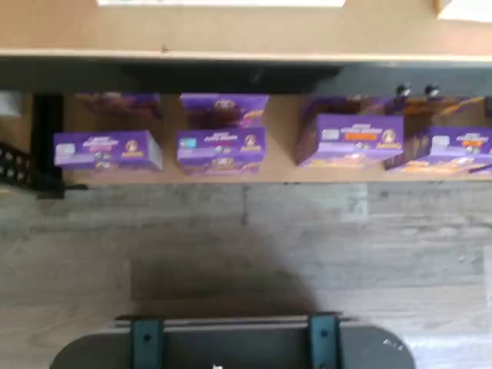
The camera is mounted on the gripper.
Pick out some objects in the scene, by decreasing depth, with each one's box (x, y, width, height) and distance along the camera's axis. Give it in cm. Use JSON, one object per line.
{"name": "purple snack box", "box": [77, 92, 86, 26], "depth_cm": 84.0}
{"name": "purple snack box", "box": [180, 93, 88, 36], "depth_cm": 80.4}
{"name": "purple snack box", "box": [384, 126, 108, 49], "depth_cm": 75.1}
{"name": "purple snack box", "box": [298, 114, 106, 54], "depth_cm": 73.3}
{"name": "purple snack box", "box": [177, 127, 90, 48], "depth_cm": 72.5}
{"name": "purple snack box", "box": [54, 131, 109, 40], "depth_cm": 71.2}

